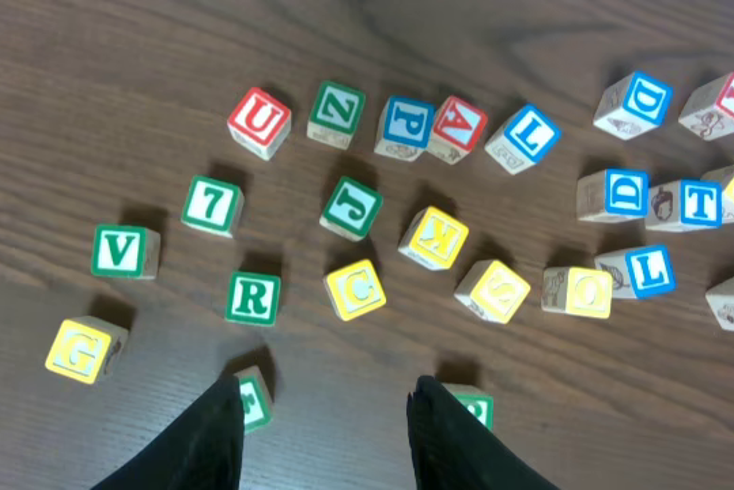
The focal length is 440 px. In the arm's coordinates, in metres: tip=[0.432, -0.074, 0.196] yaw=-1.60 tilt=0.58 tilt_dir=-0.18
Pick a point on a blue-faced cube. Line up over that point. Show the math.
Blue-faced cube: pixel (519, 144)
Where the gripper would land: (290, 330)
Offset right in the image ≈ 0.147 m
Offset up in the image ≈ 0.121 m
Image right, in the arm's axes = (cos(yaw), sin(yaw)) = (cos(-1.60), sin(-1.60)) = (-0.029, -1.000)
Image up, in the arm's axes = (-sin(yaw), cos(yaw)) = (1.000, -0.029)
Move = offset right × image right + offset up × image up = 0.147 × (-0.029, -1.000) + 0.121 × (1.000, -0.029) = (0.117, -0.151) m
Target = tip + move = (0.432, -0.074) + (0.117, -0.151) = (0.549, -0.225) m
Length of the move = √(0.117² + (-0.151)²) = 0.191 m
Lined up before the move (within 0.02 m)? 0.191 ≥ 0.02, so no
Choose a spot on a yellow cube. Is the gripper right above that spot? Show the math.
Yellow cube: pixel (354, 286)
Where the gripper would land: (290, 330)
Offset right in the image ≈ 0.038 m
Offset up in the image ≈ 0.029 m
Image right, in the arm's axes = (cos(yaw), sin(yaw)) = (cos(-1.60), sin(-1.60)) = (-0.029, -1.000)
Image up, in the arm's axes = (-sin(yaw), cos(yaw)) = (1.000, -0.029)
Move = offset right × image right + offset up × image up = 0.038 × (-0.029, -1.000) + 0.029 × (1.000, -0.029) = (0.028, -0.039) m
Target = tip + move = (0.432, -0.074) + (0.028, -0.039) = (0.460, -0.113) m
Length of the move = √(0.028² + (-0.039)²) = 0.048 m
Lined up (within 0.02 m)? 0.048 ≥ 0.02, so no
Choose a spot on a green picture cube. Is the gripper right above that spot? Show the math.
Green picture cube: pixel (336, 115)
Where the gripper would land: (290, 330)
Offset right in the image ≈ 0.026 m
Offset up in the image ≈ 0.137 m
Image right, in the arm's axes = (cos(yaw), sin(yaw)) = (cos(-1.60), sin(-1.60)) = (-0.029, -1.000)
Image up, in the arm's axes = (-sin(yaw), cos(yaw)) = (1.000, -0.029)
Move = offset right × image right + offset up × image up = 0.026 × (-0.029, -1.000) + 0.137 × (1.000, -0.029) = (0.136, -0.030) m
Target = tip + move = (0.432, -0.074) + (0.136, -0.030) = (0.568, -0.104) m
Length of the move = √(0.136² + (-0.030)²) = 0.139 m
Lined up (within 0.02 m)? 0.139 ≥ 0.02, so no
